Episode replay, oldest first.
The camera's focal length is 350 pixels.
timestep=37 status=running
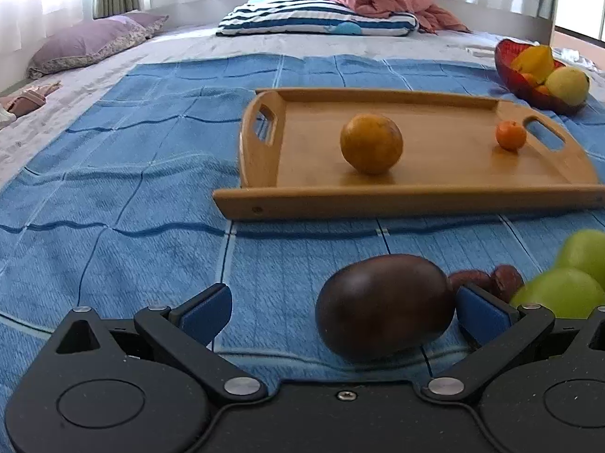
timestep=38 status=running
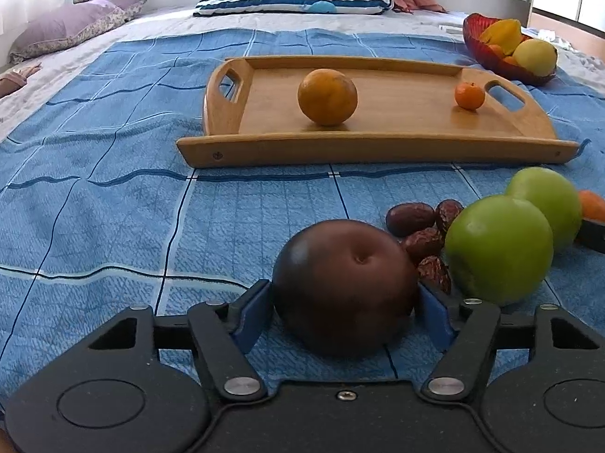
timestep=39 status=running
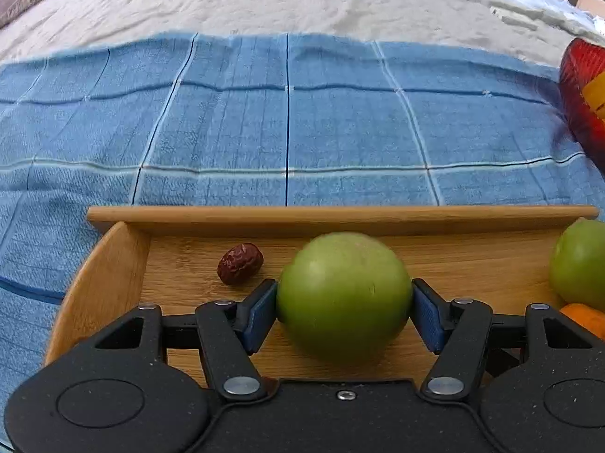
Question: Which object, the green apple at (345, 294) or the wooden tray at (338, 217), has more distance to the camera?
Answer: The wooden tray.

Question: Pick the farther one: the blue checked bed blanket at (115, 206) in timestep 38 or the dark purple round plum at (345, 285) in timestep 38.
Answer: The blue checked bed blanket.

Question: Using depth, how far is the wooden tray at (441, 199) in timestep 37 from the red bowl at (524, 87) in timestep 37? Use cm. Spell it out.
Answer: Forty-four centimetres.

